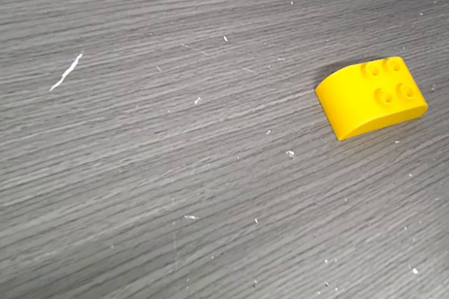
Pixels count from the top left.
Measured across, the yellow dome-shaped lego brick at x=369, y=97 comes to 3.5 cm.
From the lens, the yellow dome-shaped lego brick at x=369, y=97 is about 24.0 cm away.
